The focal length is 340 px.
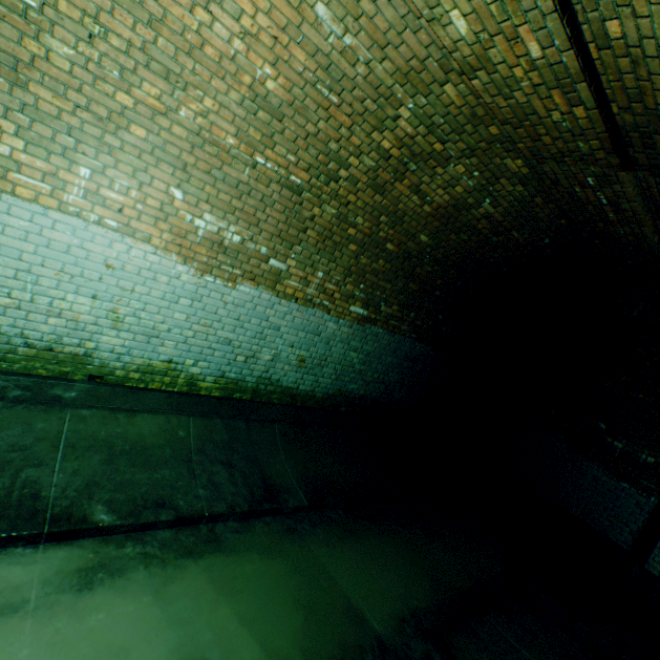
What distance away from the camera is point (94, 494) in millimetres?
3038

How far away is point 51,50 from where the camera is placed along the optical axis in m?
2.66

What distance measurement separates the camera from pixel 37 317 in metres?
3.31

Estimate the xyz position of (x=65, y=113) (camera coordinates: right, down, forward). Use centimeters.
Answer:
(-226, -185, 289)

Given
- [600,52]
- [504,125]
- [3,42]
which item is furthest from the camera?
[504,125]

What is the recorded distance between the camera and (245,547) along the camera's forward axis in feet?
10.8

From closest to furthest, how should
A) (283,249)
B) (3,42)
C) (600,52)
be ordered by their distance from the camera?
(600,52) < (3,42) < (283,249)

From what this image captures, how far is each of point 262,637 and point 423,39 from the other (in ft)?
16.1

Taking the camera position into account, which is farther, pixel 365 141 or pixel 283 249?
pixel 283 249

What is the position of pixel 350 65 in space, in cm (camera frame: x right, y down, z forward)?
(19, -239, 304)

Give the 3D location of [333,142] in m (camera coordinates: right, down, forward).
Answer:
(0.04, -2.08, 3.72)

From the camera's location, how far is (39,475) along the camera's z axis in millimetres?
2962

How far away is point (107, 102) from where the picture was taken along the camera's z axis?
2.96m

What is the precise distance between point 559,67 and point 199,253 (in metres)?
3.63

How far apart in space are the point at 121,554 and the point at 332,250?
13.1ft

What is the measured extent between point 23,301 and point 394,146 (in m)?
4.13

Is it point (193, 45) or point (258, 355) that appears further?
point (258, 355)

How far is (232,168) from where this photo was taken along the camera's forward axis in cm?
365

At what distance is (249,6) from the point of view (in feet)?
8.72

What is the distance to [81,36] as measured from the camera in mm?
2655

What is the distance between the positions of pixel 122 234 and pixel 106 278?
0.49m

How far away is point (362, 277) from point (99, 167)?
11.3ft

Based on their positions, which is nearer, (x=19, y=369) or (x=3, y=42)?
(x=3, y=42)
